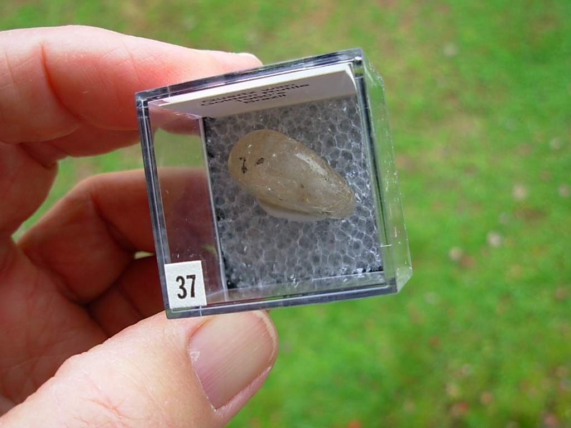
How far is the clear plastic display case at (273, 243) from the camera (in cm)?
10.4
